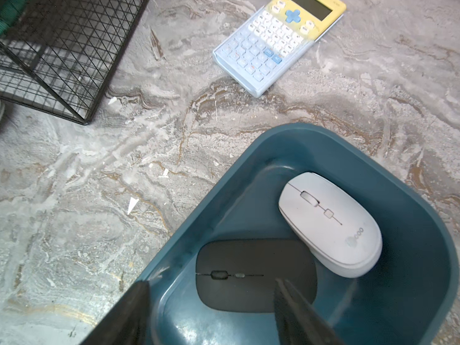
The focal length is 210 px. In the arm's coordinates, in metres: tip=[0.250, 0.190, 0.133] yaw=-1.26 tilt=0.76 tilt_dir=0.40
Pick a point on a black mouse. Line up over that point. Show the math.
Black mouse: pixel (249, 272)
Spot straight below the gripper: (224, 266)
Offset right in the image ≈ 0.023 m
Offset up in the image ≈ -0.004 m
Image right, in the arm's axes = (cos(yaw), sin(yaw)) = (cos(-1.26), sin(-1.26)) = (0.306, -0.952)
Image up, in the arm's axes = (-sin(yaw), cos(yaw)) = (0.952, 0.306)
Move = offset right × image right + offset up × image up = 0.023 × (0.306, -0.952) + (-0.004) × (0.952, 0.306) = (0.003, -0.023) m
Target = tip + move = (0.250, 0.190) + (0.003, -0.023) = (0.253, 0.167) m
Length of the move = √(0.003² + (-0.023)²) = 0.023 m
Lined up already (within 0.02 m)? 0.023 ≥ 0.02, so no
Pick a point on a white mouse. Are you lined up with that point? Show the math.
White mouse: pixel (329, 224)
Spot straight below the gripper: (224, 266)
Offset right in the image ≈ 0.096 m
Offset up in the image ≈ 0.034 m
Image right, in the arm's axes = (cos(yaw), sin(yaw)) = (cos(-1.26), sin(-1.26)) = (0.306, -0.952)
Image up, in the arm's axes = (-sin(yaw), cos(yaw)) = (0.952, 0.306)
Move = offset right × image right + offset up × image up = 0.096 × (0.306, -0.952) + 0.034 × (0.952, 0.306) = (0.062, -0.081) m
Target = tip + move = (0.250, 0.190) + (0.062, -0.081) = (0.312, 0.109) m
Length of the move = √(0.062² + (-0.081)²) = 0.102 m
Lined up (within 0.02 m)? 0.102 ≥ 0.02, so no
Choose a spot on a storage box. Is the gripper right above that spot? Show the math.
Storage box: pixel (415, 196)
Spot straight below the gripper: (224, 266)
Offset right in the image ≈ 0.144 m
Offset up in the image ≈ 0.050 m
Image right, in the arm's axes = (cos(yaw), sin(yaw)) = (cos(-1.26), sin(-1.26)) = (0.306, -0.952)
Image up, in the arm's axes = (-sin(yaw), cos(yaw)) = (0.952, 0.306)
Move = offset right × image right + offset up × image up = 0.144 × (0.306, -0.952) + 0.050 × (0.952, 0.306) = (0.092, -0.122) m
Target = tip + move = (0.250, 0.190) + (0.092, -0.122) = (0.342, 0.068) m
Length of the move = √(0.092² + (-0.122)²) = 0.153 m
Lined up (within 0.02 m)? 0.153 ≥ 0.02, so no
